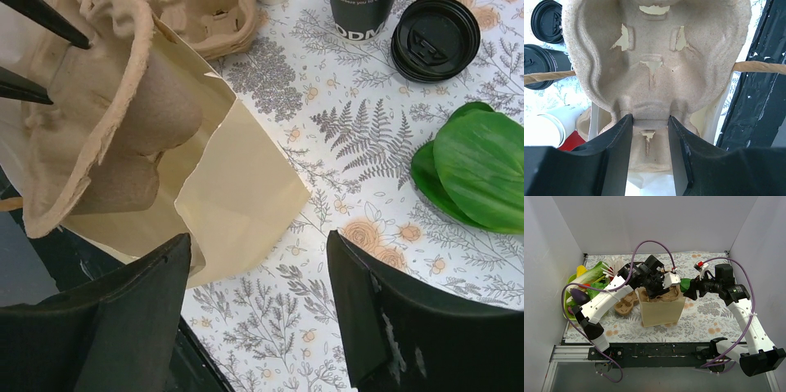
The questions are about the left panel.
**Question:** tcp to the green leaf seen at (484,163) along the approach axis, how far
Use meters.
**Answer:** 0.135 m

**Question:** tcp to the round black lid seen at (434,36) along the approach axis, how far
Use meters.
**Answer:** 0.297 m

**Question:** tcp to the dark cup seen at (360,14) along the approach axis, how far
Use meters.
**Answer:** 0.296 m

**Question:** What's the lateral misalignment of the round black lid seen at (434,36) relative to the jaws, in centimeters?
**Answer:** Right 19.7 cm

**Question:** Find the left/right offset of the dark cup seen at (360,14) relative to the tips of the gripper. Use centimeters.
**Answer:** Right 10.7 cm

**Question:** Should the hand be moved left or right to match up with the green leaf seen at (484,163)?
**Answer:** Right

